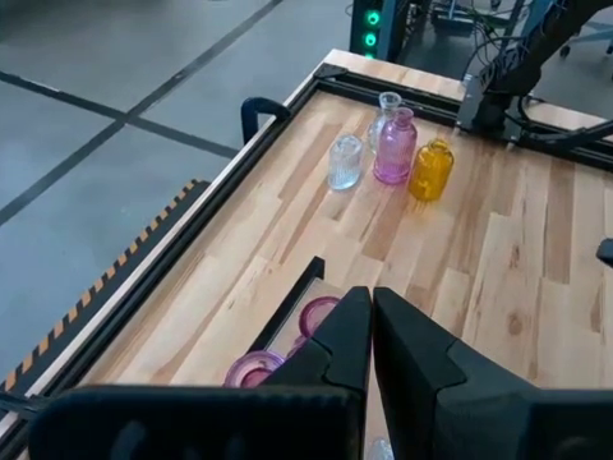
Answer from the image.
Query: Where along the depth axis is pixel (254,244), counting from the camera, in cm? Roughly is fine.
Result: Approx. 63 cm.
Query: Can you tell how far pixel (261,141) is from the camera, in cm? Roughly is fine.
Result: Approx. 77 cm.
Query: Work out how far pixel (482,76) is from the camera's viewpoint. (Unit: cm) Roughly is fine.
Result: Approx. 77 cm.
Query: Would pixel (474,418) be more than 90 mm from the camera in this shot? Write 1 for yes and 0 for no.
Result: 0
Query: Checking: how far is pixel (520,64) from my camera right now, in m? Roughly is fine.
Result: Approx. 0.66 m.
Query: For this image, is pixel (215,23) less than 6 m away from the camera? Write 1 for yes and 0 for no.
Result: 1
